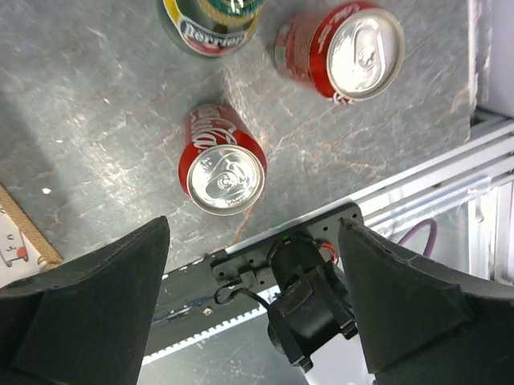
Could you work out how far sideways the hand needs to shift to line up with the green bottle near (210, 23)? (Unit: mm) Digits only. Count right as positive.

-21

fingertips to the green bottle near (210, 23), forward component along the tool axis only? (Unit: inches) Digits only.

3.4

